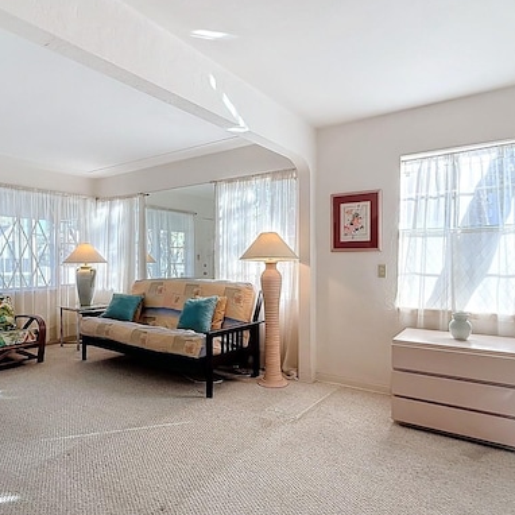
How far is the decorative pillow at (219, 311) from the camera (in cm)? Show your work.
Opposite edges: (222, 296), (215, 330)
Actual size ≈ 34.7 cm
Apparent size = √((222 − 215)² + (330 − 296)²) = 35 px
Focal length ≈ 390 px
Distance = focal length × actual size / apparent size = 390 × 34.7 / 35 = 386.7 cm
